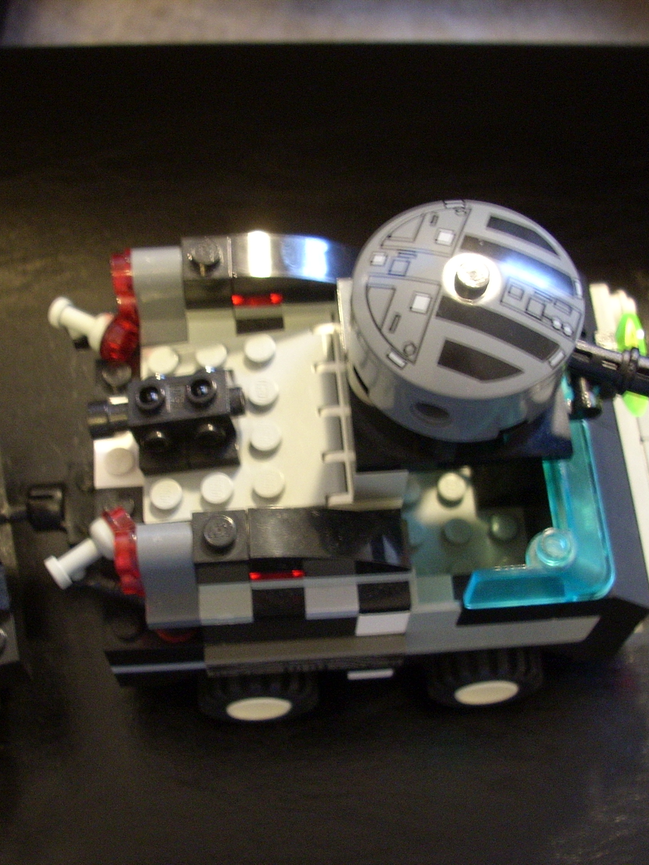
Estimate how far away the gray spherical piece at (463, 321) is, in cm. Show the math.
Edge pixels: (460, 199), (460, 442)
Real size ≈ 3.4 cm
Size in the image = 442 - 199 = 243 px
Focal length ≈ 1230 px
Depth = focal length · real size / size in the image = 1230 · 3.4 / 243 = 17.2 cm
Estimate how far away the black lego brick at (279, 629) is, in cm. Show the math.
Edge pixels: (202, 633), (355, 624)
Real size ≈ 2.4 cm
Size in the image = √((355 - 202)² + (633 - 624)²) = 153 px
Depth = focal length · real size / size in the image = 1230 · 2.4 / 153 = 19.3 cm
